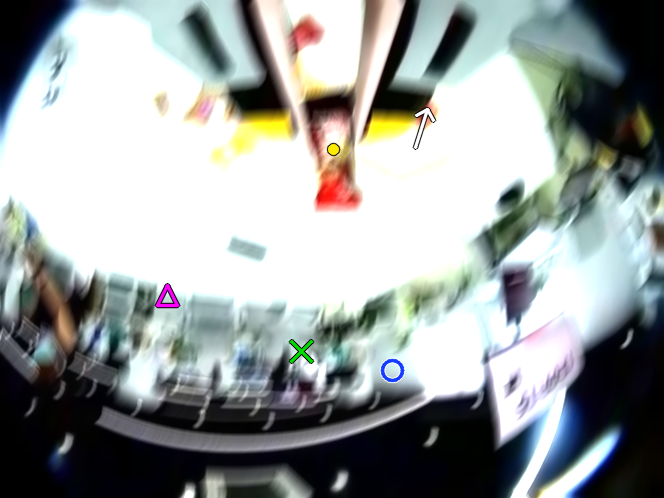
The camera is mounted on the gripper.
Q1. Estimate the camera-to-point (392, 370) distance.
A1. Approximately 5093 millimetres.

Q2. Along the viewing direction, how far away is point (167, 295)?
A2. Approximately 2055 millimetres.

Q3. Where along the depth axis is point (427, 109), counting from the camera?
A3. Approximately 257 millimetres.

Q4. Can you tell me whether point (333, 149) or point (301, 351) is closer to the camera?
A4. Point (333, 149).

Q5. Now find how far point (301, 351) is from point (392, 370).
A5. Approximately 4647 millimetres.

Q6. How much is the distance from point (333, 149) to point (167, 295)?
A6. Approximately 2815 millimetres.

